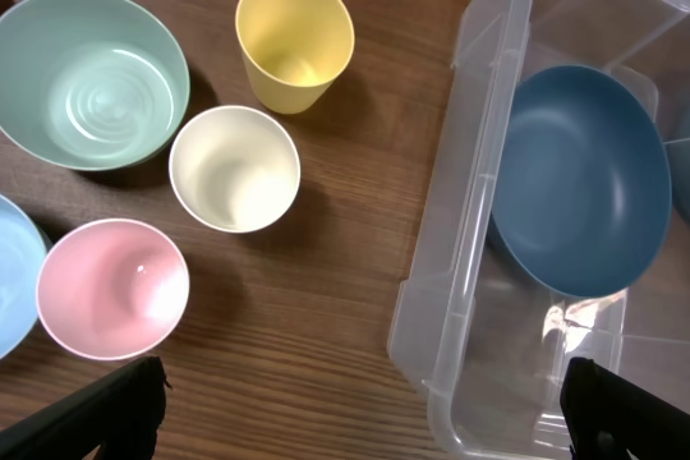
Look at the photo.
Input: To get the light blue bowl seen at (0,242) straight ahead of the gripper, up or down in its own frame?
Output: down
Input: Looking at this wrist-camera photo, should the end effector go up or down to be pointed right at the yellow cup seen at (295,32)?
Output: up
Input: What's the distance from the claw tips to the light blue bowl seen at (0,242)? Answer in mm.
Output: 316
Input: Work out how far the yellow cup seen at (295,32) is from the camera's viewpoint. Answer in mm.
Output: 322
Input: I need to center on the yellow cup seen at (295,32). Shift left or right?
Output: left
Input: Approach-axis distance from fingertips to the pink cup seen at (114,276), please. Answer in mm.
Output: 179
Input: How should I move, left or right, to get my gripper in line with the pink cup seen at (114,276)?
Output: left
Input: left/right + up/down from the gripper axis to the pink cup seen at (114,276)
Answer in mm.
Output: left: 181 and down: 87
